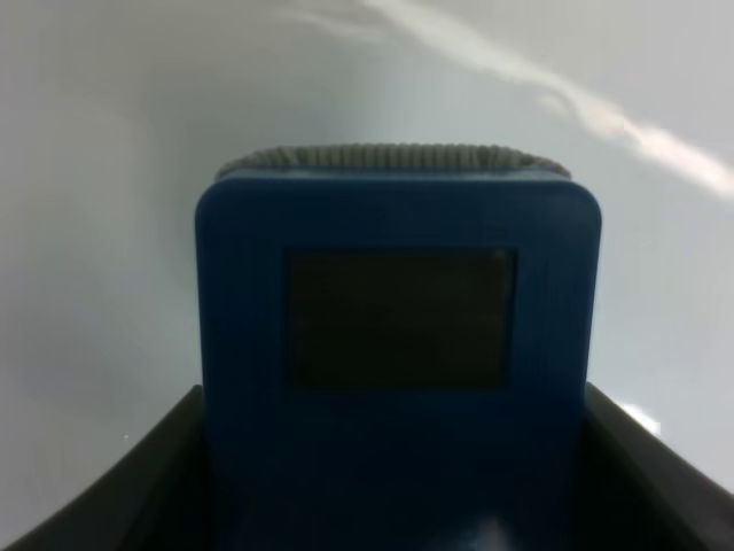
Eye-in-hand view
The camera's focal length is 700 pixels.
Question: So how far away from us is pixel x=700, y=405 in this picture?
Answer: 25.8 cm

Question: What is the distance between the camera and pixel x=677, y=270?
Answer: 24.9 cm

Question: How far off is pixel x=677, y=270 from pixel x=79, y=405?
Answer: 22.1 cm

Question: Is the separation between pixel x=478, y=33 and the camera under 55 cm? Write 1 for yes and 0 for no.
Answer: 1

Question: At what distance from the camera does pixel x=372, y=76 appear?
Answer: 23.7 cm

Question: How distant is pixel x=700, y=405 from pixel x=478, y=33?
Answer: 15.5 cm

